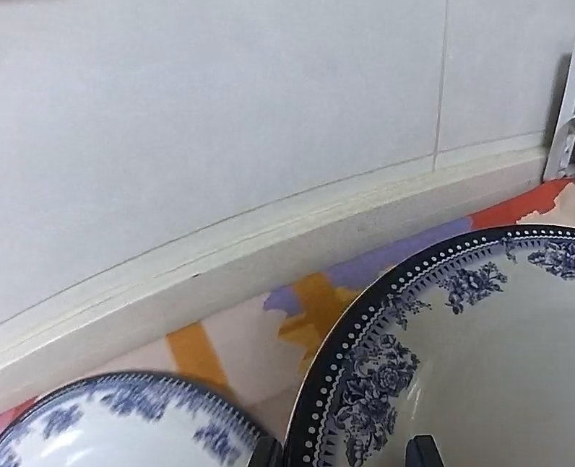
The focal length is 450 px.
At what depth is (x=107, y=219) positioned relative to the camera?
23.8 centimetres

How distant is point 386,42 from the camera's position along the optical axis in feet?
0.837

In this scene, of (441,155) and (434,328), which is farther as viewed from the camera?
(441,155)

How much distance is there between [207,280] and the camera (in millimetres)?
270

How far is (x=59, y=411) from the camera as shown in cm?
22.9

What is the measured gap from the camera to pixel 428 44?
268 millimetres

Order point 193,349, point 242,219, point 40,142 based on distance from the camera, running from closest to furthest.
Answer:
point 40,142, point 193,349, point 242,219

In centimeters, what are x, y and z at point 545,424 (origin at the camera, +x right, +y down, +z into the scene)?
(8.7, 6.1, 12.1)

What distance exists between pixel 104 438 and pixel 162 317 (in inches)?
3.21

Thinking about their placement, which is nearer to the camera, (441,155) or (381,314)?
(381,314)

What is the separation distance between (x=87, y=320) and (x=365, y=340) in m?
0.186

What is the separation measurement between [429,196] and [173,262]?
0.189 m

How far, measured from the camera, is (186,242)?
0.883 ft

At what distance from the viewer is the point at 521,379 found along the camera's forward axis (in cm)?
13.2

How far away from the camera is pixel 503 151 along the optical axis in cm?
35.4

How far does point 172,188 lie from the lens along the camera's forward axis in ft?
0.812

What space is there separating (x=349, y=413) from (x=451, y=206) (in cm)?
25.9

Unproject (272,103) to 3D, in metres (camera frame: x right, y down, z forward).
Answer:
(-0.010, -0.075, 0.249)

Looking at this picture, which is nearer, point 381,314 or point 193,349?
point 381,314

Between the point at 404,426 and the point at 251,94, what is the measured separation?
0.625ft

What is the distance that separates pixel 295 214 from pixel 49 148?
16.0 cm

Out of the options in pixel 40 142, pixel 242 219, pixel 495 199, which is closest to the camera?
pixel 40 142

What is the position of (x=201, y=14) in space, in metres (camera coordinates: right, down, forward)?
(-0.045, -0.113, 0.203)
